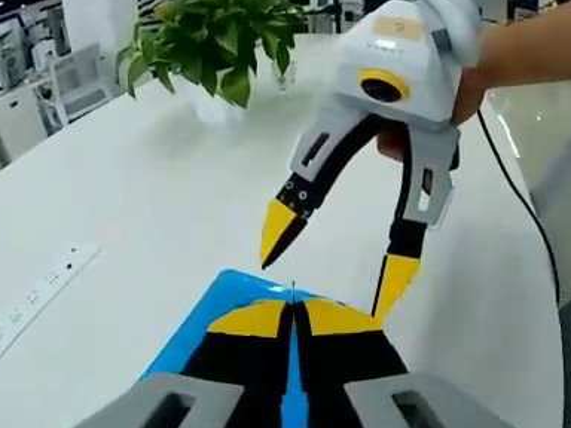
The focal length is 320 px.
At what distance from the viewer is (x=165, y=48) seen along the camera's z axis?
0.501m

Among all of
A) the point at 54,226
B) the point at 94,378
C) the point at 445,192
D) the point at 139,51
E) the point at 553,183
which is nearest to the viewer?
the point at 445,192

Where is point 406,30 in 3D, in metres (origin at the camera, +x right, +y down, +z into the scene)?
(0.060, -0.087, 0.125)

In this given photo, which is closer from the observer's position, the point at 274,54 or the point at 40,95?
the point at 274,54

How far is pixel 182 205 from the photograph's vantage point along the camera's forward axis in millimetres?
455

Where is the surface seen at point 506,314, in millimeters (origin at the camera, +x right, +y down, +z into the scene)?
(224, 116, 256)

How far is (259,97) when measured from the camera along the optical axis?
0.777 m

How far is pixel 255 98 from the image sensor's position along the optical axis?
77.3 centimetres

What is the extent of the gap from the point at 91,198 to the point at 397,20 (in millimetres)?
547

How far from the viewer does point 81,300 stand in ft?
1.047

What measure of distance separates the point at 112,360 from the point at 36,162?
66.4 cm

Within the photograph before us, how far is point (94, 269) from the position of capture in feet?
1.178

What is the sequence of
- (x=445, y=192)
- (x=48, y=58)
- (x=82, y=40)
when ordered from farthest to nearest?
(x=82, y=40), (x=48, y=58), (x=445, y=192)

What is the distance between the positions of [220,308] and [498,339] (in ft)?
0.884

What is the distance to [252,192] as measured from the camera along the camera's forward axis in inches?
18.29

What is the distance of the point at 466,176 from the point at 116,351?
1.729ft

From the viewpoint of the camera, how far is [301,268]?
349 mm

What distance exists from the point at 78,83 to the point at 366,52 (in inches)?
103.33

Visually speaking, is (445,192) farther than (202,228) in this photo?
No

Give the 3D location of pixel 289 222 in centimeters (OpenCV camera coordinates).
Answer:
(0.3, 0.6, 21.6)

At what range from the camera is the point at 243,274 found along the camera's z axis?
0.285m

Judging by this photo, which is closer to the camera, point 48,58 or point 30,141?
point 30,141

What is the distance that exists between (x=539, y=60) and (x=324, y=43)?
4.359 ft
